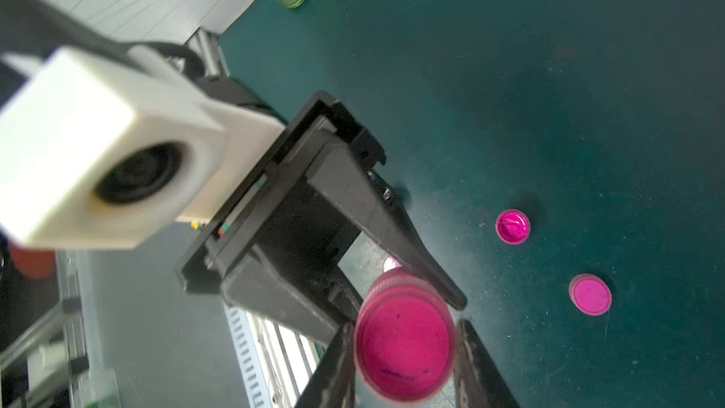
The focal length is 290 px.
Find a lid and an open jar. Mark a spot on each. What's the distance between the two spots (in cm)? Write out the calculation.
Lid: at (590, 294), depth ≈ 27.5 cm
Open jar: at (512, 225), depth ≈ 29.6 cm
Offset in the image plane ≈ 8.8 cm
Depth offset = 29.6 - 27.5 = 2.1 cm
Total distance = √(offset in the image plane² + depth offset²) = √(8.8² + 2.1²) = 9.0 cm
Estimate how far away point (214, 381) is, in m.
0.444
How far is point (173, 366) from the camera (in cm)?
48.2
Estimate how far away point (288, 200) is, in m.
0.125
